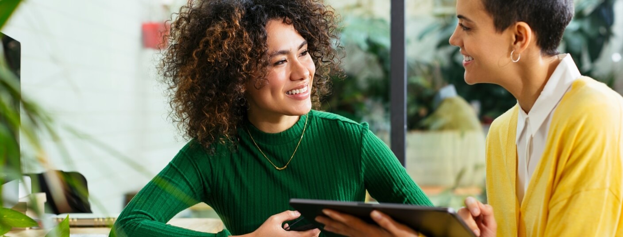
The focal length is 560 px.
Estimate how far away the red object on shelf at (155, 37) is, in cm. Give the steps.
Endpoints: (141, 31), (168, 31)
Real size ≈ 15.4 cm
Size in pixels = 168 − 141 = 27 px
Distance = focal length × real size / size in pixels = 560 × 15.4 / 27 = 319.4 cm
